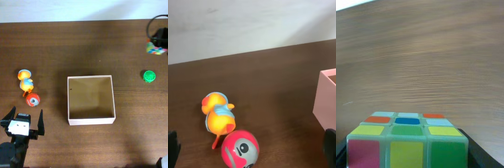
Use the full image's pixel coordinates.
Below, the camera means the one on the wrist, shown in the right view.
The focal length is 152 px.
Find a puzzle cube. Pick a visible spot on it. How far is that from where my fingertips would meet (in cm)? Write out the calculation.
Where the fingertips would meet: pixel (400, 139), depth ≈ 9.5 cm
Puzzle cube: pixel (407, 139), depth ≈ 6.8 cm
Forward = object depth - fingertip depth = 6.8 - 9.5 = -2.7 cm
Right of the fingertips ≈ 0.3 cm
Down from the fingertips ≈ -1.0 cm
Total distance = sqrt(forward^2 + right^2 + down^2) = sqrt((-2.7)^2 + 0.3^2 + (-1.0)^2) = 2.9 cm
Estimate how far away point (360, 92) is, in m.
0.347
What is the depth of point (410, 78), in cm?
31.1
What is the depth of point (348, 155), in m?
0.069
